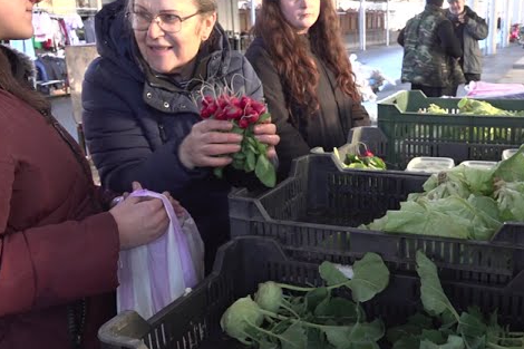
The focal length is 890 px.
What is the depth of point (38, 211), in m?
1.226
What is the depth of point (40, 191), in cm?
122.3
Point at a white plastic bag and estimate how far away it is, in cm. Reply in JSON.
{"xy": [161, 265], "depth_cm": 136.6}
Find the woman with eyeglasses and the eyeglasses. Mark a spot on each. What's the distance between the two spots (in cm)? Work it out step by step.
Woman with eyeglasses: pixel (167, 98), depth ≈ 155.9 cm
Eyeglasses: pixel (159, 19), depth ≈ 149.4 cm
Offset in the image plane ≈ 12.6 cm
Depth offset = 155.9 − 149.4 = 6.5 cm
Total distance = √(offset in the image plane² + depth offset²) = √(12.6² + 6.5²) = 14.2 cm
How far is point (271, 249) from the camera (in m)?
1.374
